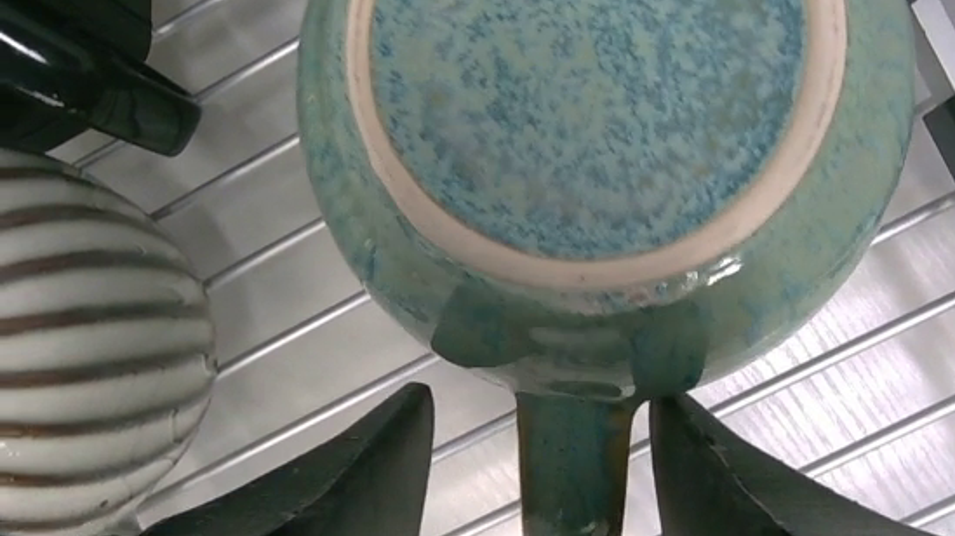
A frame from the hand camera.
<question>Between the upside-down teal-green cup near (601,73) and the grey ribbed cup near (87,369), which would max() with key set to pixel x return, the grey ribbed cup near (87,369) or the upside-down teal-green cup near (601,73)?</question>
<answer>the upside-down teal-green cup</answer>
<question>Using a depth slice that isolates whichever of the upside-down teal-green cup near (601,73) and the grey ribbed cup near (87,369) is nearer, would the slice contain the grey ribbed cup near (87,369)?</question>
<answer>no</answer>
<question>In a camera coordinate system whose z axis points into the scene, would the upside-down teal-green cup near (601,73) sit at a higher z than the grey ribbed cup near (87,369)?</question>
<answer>no</answer>
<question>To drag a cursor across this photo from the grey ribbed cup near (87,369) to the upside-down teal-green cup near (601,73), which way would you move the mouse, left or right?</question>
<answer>right</answer>
